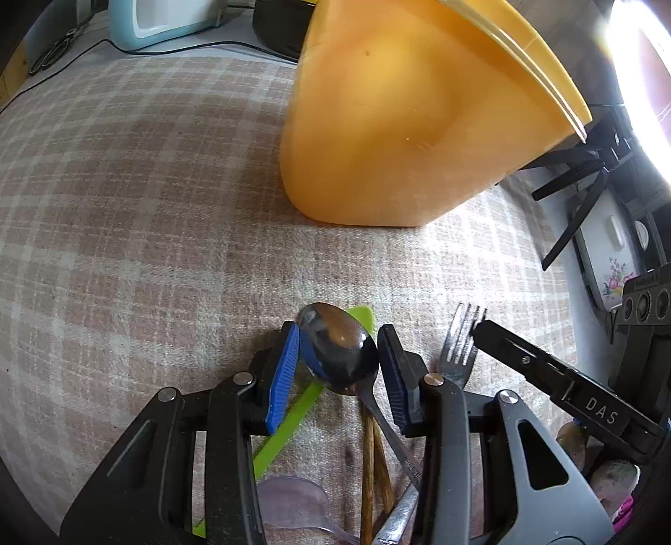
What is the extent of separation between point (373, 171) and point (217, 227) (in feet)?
0.285

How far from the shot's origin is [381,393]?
0.440ft

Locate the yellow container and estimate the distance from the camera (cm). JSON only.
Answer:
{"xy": [399, 125], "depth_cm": 7.9}

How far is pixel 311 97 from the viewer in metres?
0.087

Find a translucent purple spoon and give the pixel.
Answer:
(293, 503)

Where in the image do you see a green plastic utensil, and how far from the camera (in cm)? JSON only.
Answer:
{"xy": [293, 419], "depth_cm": 10.7}

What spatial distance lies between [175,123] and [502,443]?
0.240 meters

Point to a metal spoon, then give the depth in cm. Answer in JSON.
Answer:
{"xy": [339, 348], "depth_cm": 10.6}

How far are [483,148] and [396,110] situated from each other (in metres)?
0.045

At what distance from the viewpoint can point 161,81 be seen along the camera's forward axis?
14.6 cm

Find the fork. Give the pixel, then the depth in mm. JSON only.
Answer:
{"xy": [461, 343], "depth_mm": 151}

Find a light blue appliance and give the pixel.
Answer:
(164, 16)

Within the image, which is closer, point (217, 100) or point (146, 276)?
point (146, 276)

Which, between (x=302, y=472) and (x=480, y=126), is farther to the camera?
(x=302, y=472)

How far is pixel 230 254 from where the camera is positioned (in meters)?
0.129

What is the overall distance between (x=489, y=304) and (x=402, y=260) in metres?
0.095

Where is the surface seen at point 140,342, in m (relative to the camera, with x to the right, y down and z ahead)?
(-0.096, 0.037, 0.097)

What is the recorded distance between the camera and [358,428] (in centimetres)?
12.2

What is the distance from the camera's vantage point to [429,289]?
171 mm

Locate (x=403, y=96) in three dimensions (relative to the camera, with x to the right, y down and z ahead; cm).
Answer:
(2.1, -5.3, 6.6)

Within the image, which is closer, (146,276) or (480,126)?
(480,126)

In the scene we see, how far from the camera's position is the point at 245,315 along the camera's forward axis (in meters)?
0.122

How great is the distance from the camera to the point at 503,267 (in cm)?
21.6
